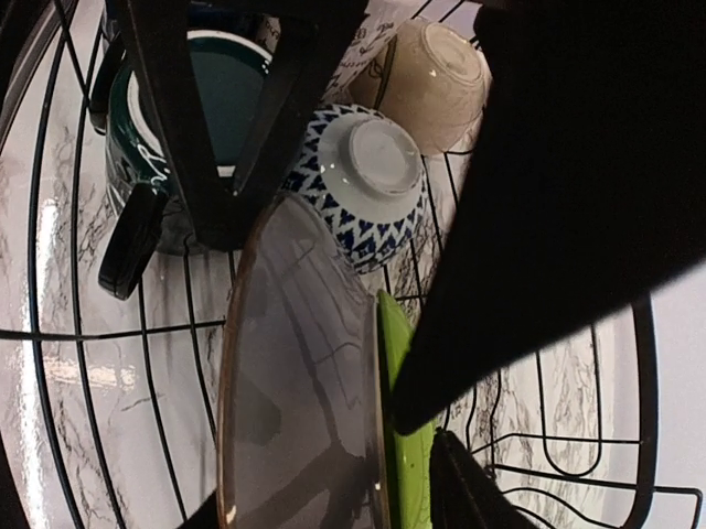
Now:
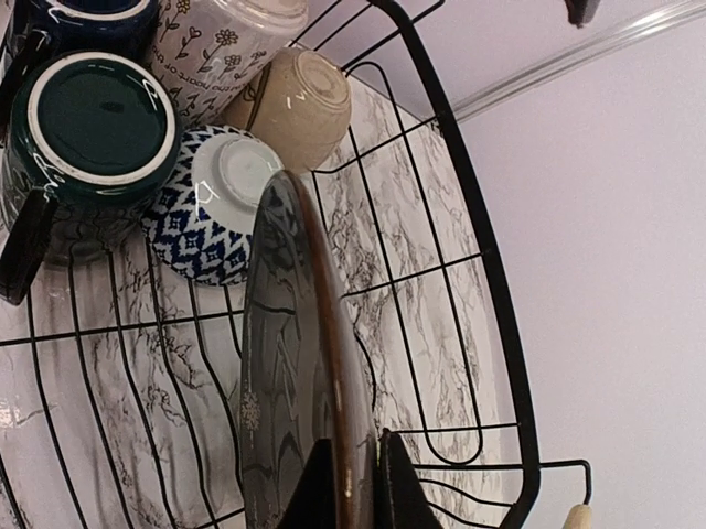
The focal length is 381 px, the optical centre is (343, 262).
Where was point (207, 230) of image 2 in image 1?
[335, 218]
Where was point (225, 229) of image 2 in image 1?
[355, 218]
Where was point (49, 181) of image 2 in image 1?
[156, 174]
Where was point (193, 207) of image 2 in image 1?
[320, 193]
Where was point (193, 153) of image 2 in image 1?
[319, 134]
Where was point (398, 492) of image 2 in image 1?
on the gripper
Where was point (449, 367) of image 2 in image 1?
[572, 365]
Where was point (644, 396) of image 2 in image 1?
out of view
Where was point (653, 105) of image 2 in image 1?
out of view
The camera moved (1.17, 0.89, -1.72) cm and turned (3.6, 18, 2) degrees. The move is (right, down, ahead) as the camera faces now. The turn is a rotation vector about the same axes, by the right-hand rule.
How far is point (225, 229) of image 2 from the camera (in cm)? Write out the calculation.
Same point in image 1: (355, 218)
Lens distortion: small
Corrected for the turn = (355, 218) rotated by (-3.6, -18, -2) degrees = (231, 243)
Parallax in y = 243 - 229 = 14 px
Pixels from centre = 243 - 262 = -19 px
Depth = (focal length * move down - pixels from centre * move ahead) / parallax = (381 * 0.89 - (-19) * (-1.72)) / 14 = (339.09 - 32.68) / 14 = 306.41 / 14 = 21.9 cm
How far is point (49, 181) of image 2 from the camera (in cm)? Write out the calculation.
Same point in image 1: (156, 174)
Lens distortion: too large to triangulate
Depth by eye ~ 10.5 cm
